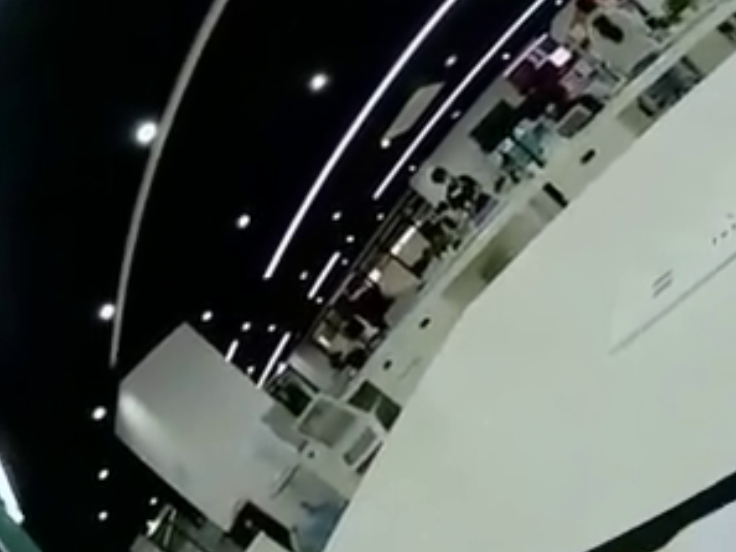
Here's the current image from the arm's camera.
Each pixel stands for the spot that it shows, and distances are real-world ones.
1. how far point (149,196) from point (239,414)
about 6.9 ft
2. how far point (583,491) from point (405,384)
about 8.8 ft
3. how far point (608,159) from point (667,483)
about 6.8 ft
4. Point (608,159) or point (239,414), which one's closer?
point (608,159)
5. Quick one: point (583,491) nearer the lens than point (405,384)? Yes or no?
yes
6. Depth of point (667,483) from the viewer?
about 0.4 ft
